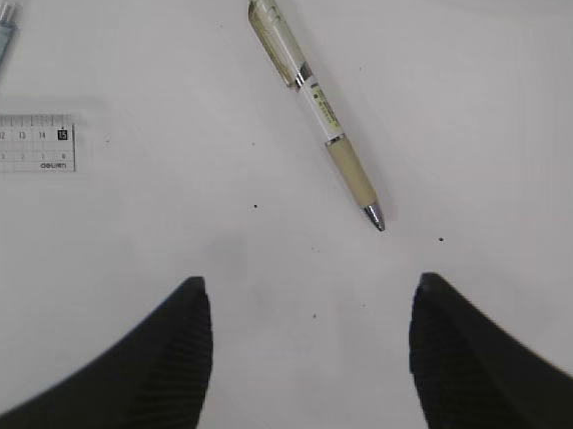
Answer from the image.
Is the beige grip less than 9 in from where the fingers end?
Yes
If I wanted my jaws lined up with the ruler, how far would I slide sideways? No need to be exact.
6 in left
how do i move the hand so it points straight at the cream-barrelled pen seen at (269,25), left/right and up/down
No need to be exact.
1 in left and 2 in up
Along the approach axis, how far is the cream-barrelled pen ahead of the jaws? No need to be exact.
~6 in
